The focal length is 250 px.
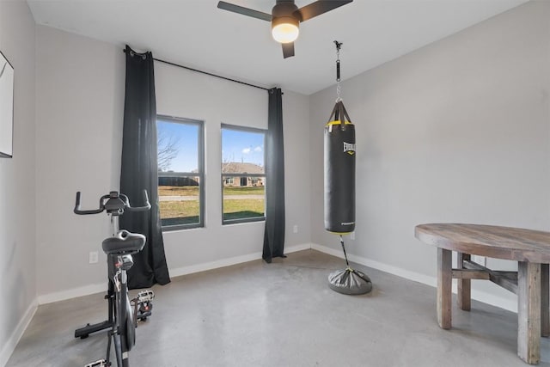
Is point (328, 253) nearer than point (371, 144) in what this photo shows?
No

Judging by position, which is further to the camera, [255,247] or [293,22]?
[255,247]

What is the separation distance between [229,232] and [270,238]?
660mm

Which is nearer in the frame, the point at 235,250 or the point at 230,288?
the point at 230,288

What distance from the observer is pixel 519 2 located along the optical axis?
219 cm

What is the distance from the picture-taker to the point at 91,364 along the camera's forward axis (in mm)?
1504

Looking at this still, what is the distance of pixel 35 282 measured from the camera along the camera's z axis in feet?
7.92

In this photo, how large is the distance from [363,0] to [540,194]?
2.28 m

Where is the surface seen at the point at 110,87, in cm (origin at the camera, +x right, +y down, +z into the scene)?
(-186, -109, 280)

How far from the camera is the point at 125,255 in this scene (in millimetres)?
1577

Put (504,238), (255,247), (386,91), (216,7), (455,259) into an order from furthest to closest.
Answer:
1. (255,247)
2. (386,91)
3. (455,259)
4. (216,7)
5. (504,238)

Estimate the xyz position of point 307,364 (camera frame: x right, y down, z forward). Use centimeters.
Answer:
(21, 119, 163)

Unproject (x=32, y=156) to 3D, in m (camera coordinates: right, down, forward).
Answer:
(-2.30, -0.25, 2.35)

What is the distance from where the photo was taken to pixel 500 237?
5.73 feet

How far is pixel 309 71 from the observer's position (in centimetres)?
357

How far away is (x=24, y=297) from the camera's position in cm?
210

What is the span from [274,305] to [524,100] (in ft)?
9.75

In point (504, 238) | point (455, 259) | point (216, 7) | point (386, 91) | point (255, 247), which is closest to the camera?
point (504, 238)

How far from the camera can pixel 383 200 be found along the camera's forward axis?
3.36 m

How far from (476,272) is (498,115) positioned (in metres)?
1.51

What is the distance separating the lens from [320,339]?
6.22ft

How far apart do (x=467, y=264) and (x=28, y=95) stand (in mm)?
4234

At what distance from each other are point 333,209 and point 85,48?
10.6 ft
